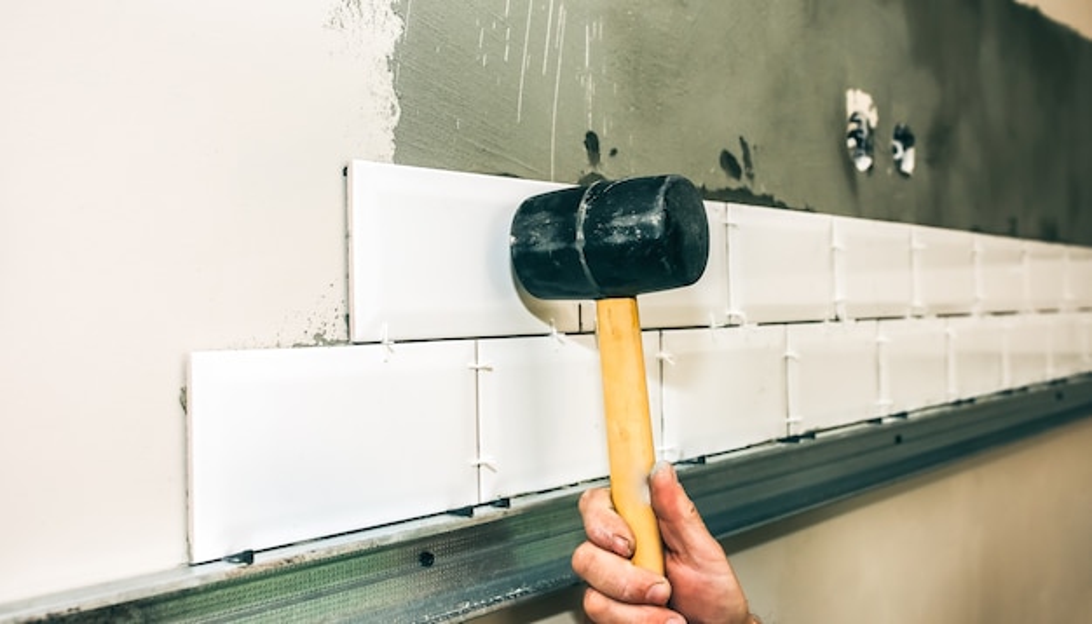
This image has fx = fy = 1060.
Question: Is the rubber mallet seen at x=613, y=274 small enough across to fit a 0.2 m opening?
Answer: yes

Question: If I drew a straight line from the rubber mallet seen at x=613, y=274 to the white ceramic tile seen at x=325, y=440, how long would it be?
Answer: 0.196 m

